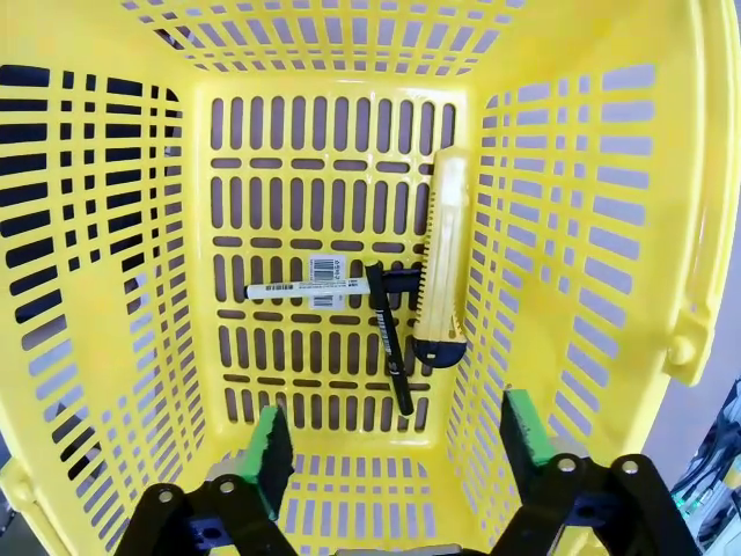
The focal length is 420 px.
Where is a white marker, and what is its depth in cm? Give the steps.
Position in the image: (356, 286)
Endpoints: (245, 293), (367, 285)
Size in the image = √((367 - 245)² + (293 - 285)²) = 122 px
True size ≈ 8.4 cm
Depth = focal length × true size / size in the image = 420 × 8.4 / 122 = 28.9 cm
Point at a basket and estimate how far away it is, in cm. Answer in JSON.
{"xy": [199, 150], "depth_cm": 25.7}
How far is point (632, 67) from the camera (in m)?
0.111
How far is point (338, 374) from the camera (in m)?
0.309
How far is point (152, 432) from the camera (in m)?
0.228
